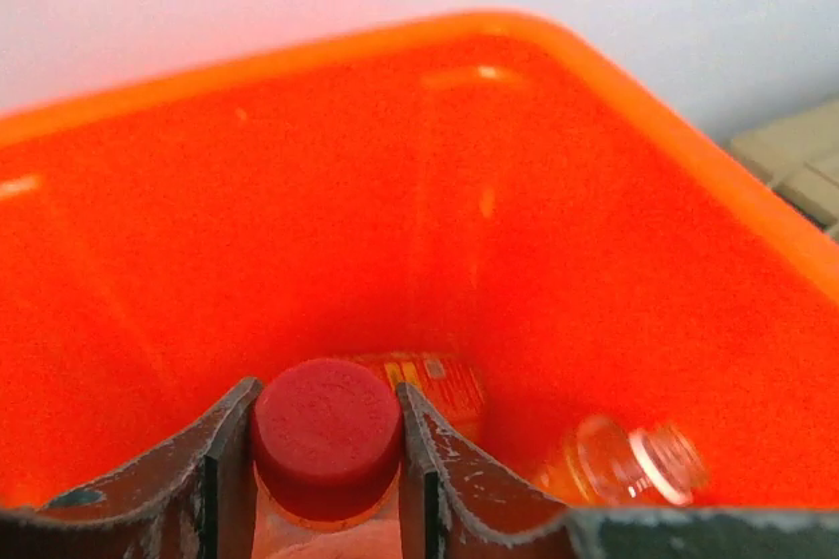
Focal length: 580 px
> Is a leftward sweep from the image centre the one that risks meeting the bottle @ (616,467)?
no
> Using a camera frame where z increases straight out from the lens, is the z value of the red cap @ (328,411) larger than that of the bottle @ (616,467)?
no
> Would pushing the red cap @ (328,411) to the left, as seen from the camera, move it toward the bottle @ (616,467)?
no
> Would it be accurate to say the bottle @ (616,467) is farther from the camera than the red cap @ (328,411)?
yes
